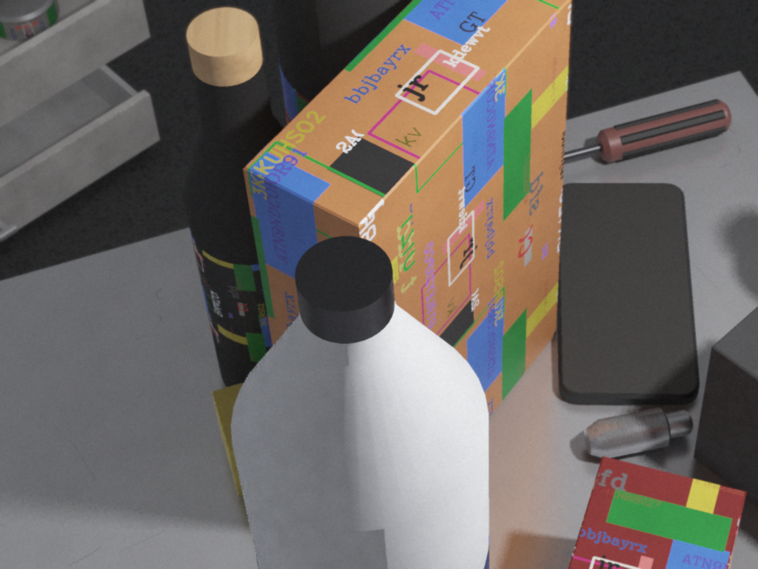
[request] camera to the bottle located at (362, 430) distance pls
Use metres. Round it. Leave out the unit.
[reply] 0.54
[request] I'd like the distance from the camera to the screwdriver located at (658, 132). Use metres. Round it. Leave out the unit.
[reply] 0.95
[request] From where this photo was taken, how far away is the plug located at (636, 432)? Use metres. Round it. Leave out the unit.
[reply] 0.83
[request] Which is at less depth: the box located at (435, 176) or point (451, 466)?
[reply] point (451, 466)
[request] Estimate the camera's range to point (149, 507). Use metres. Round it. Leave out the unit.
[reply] 0.84
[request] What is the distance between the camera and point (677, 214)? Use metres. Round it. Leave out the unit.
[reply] 0.93
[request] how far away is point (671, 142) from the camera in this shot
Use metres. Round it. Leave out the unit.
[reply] 0.96
